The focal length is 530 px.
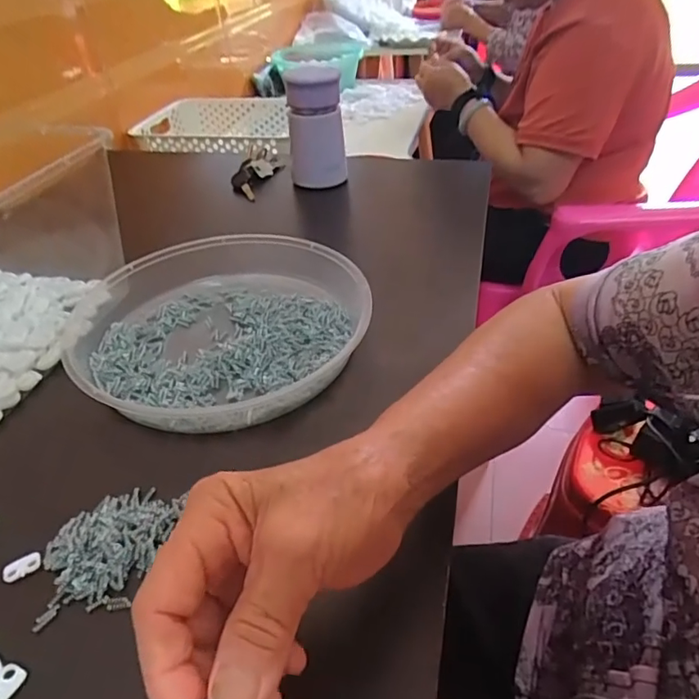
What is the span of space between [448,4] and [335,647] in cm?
236.7

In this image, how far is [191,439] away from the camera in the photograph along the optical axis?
368mm

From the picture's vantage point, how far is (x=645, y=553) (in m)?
0.35

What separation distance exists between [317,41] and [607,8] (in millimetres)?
1183

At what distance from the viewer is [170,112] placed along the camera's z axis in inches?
42.22

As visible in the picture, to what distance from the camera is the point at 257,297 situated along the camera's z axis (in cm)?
48.9

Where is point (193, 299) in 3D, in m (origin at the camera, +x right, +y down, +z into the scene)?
(-0.145, -0.046, 0.496)

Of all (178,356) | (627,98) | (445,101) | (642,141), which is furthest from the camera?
(445,101)

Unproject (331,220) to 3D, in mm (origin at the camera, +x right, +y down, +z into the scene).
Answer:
(-26, -185, 767)

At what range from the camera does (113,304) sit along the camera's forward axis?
19.46 inches

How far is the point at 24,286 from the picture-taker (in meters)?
0.52

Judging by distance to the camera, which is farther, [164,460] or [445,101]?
[445,101]

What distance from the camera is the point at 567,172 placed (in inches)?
35.04

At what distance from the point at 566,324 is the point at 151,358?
31.3cm

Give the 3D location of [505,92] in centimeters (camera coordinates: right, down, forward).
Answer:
(33.1, -54.6, 113.5)

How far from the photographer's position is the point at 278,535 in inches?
7.39

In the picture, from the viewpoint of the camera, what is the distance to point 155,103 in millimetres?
1497

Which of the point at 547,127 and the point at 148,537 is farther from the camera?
the point at 547,127

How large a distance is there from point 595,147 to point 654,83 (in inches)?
5.03

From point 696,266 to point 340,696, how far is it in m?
0.27

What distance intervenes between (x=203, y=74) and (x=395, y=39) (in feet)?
2.07

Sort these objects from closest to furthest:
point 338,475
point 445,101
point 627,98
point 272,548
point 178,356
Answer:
point 272,548 < point 338,475 < point 178,356 < point 627,98 < point 445,101

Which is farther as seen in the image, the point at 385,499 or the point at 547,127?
the point at 547,127
